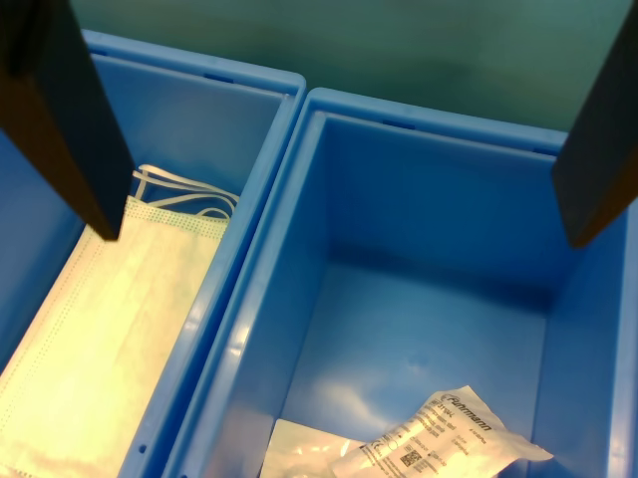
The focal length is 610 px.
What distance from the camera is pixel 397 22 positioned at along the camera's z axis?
34.6 cm

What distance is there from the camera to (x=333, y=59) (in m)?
0.38

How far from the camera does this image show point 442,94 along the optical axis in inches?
14.94

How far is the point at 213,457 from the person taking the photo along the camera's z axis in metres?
0.22

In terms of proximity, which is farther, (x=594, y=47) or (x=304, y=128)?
(x=594, y=47)

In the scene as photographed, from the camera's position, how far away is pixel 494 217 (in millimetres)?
317

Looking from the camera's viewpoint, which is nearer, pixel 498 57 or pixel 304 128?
pixel 304 128

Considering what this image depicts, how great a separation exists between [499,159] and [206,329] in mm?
149

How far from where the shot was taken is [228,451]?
0.24m

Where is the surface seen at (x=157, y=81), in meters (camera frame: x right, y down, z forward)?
(-0.082, -0.078, 0.309)

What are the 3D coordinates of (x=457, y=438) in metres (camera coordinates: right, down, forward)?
(0.063, 0.094, 0.289)

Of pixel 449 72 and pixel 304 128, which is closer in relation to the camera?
pixel 304 128

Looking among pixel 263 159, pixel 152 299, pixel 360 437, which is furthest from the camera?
pixel 152 299

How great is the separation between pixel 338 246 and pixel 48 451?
0.20 m

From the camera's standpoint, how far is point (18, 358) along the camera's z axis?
34.9 centimetres

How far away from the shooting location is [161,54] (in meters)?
0.30

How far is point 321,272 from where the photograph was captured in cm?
36.7

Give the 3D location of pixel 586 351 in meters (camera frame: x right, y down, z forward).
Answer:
(0.111, 0.048, 0.261)

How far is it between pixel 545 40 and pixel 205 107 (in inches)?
7.19

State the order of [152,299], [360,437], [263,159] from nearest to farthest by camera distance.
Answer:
[263,159], [360,437], [152,299]

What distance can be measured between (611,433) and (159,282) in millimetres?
259

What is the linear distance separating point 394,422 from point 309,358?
58 millimetres

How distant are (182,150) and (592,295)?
0.756 ft
